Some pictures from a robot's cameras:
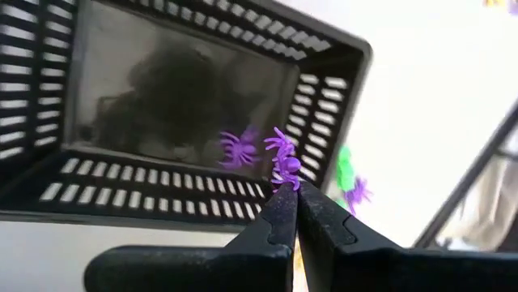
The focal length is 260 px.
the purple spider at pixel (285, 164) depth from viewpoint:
5in
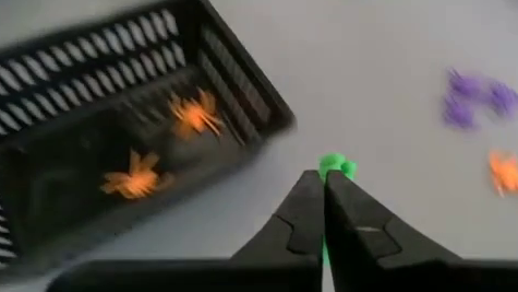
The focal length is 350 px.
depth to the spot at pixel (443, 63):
10in
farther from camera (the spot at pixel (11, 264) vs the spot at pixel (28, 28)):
the spot at pixel (28, 28)
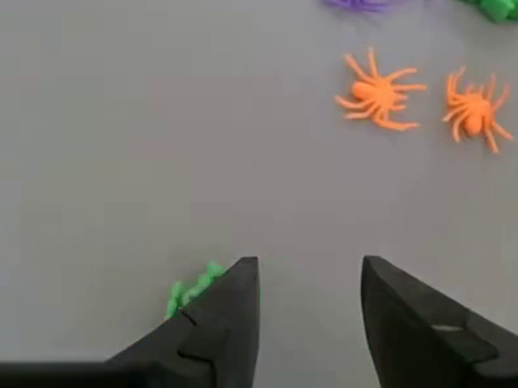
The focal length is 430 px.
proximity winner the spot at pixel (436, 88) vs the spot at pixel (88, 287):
the spot at pixel (88, 287)
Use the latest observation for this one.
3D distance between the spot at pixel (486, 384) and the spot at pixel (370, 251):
4in
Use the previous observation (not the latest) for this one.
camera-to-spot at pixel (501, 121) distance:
9in
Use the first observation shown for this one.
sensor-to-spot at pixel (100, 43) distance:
6in
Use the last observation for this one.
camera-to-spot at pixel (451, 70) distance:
7in
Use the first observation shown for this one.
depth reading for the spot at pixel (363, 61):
6in
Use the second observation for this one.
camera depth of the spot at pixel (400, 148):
9in
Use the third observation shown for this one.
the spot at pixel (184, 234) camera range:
6in
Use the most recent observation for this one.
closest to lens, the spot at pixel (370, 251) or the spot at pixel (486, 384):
the spot at pixel (486, 384)
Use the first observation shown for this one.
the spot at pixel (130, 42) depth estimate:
6in
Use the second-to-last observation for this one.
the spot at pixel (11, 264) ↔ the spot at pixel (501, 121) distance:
11in
